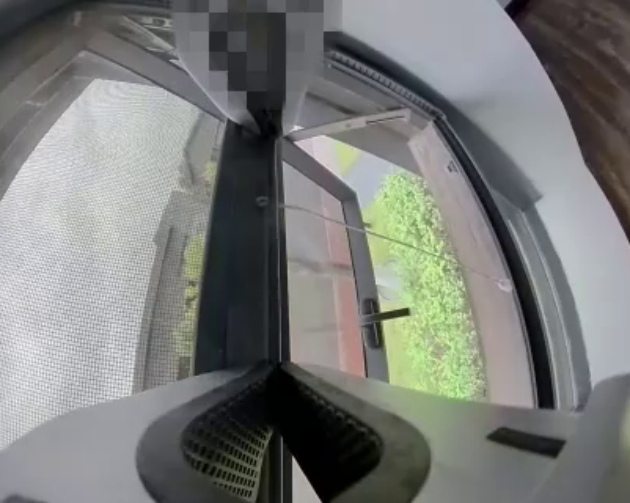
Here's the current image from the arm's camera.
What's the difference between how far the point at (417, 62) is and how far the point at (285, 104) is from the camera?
27.2 centimeters
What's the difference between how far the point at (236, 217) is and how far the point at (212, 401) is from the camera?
5.8 centimeters
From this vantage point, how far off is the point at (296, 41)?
11.8 centimeters
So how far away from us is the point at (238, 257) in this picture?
11.8 centimeters
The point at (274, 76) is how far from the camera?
12.5 centimeters
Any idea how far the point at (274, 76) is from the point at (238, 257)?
11.2 centimeters
